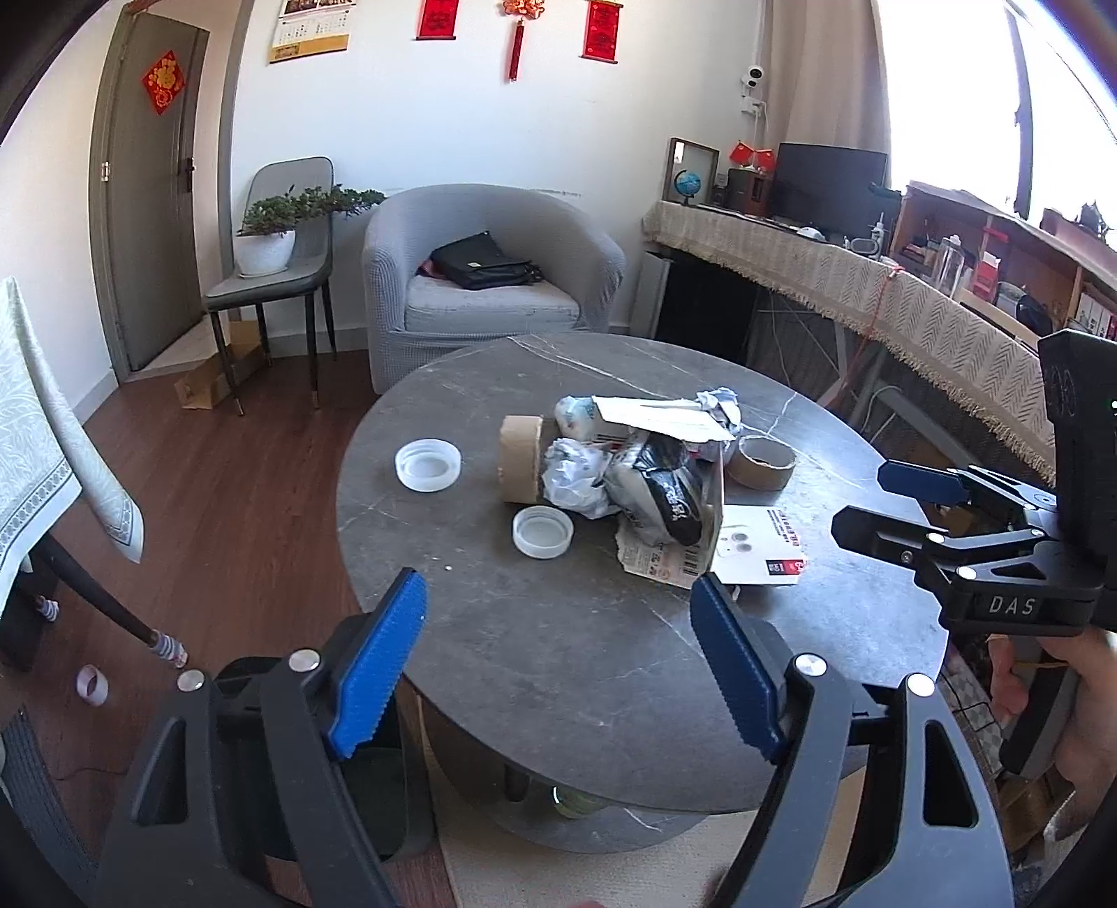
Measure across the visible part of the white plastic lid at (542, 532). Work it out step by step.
Real span ≈ 3.3 cm
Edges: (512, 532), (573, 532)
Span in the image = 573 − 512 = 61 px
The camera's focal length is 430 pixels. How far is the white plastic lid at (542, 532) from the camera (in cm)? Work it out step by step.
Depth = focal length × real span / span in the image = 430 × 3.3 / 61 = 23.3 cm
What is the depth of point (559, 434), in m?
0.313
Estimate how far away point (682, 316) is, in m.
1.585
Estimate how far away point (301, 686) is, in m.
0.063
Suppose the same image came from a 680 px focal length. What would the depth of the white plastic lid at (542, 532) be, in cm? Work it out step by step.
Depth = focal length × real span / span in the image = 680 × 3.3 / 61 = 36.8 cm
